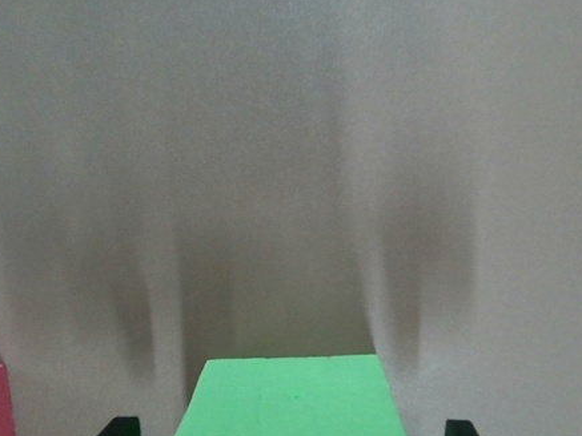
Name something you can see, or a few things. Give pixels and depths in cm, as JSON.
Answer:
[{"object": "green block", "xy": [289, 415], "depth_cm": 12.7}]

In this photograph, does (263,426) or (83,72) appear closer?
(263,426)

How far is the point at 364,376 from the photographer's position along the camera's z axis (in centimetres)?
15.1

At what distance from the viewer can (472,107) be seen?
0.169m

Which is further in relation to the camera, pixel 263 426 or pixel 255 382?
pixel 255 382

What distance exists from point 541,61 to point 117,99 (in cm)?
13.8

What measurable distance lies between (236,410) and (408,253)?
78 mm

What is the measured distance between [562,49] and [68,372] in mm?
198

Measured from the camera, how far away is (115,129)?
17.1 centimetres

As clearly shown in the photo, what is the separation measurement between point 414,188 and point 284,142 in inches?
1.80

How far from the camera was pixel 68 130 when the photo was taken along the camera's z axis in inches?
6.72

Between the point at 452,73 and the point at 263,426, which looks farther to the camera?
the point at 452,73

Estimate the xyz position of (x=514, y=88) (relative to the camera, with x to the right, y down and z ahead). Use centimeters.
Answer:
(7.4, -4.3, 16.8)

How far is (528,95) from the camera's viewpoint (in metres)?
0.168

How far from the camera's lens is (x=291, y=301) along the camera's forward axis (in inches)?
6.90

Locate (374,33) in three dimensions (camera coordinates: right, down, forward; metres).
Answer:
(0.027, -0.059, 0.167)

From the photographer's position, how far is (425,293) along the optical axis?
0.573 feet

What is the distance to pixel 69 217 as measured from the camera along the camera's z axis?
0.173 m
